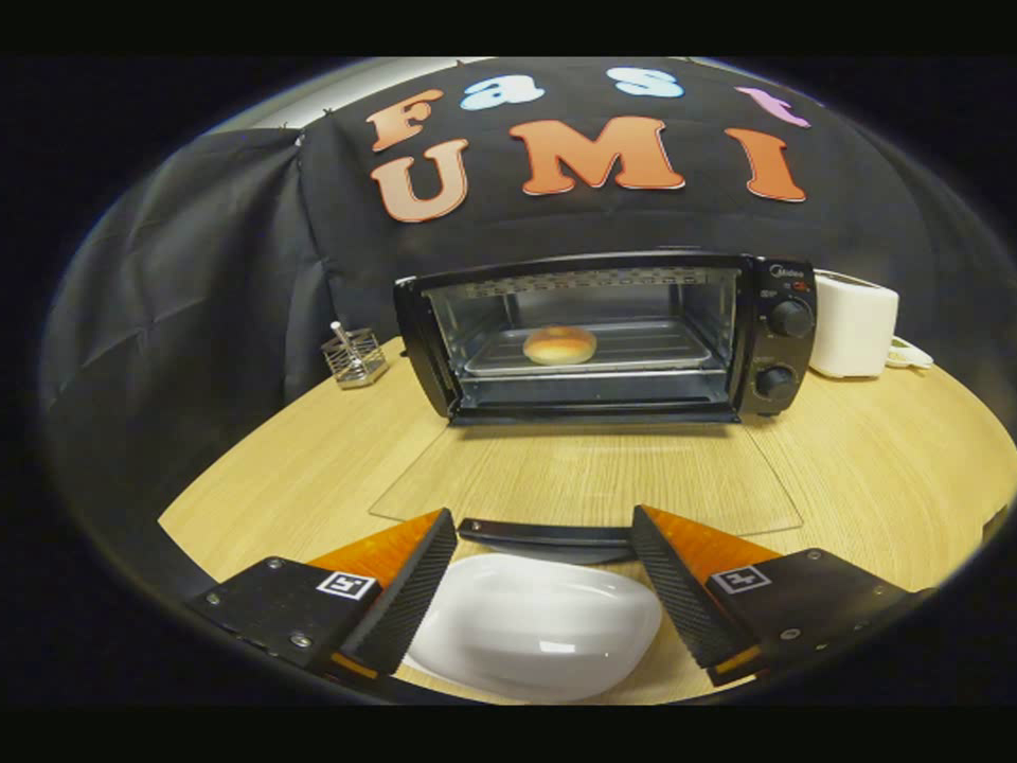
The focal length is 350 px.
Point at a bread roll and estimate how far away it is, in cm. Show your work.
Location: (559, 344)
Edges: (522, 348), (595, 343)
Size in the image = sqrt((595 - 522)^2 + (348 - 343)^2) = 73 px
True size: about 7.3 cm
Distance = focal length * true size / size in the image = 350 * 7.3 / 73 = 35.0 cm
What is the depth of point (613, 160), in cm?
54.0
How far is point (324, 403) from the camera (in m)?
0.541
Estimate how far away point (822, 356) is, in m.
0.322
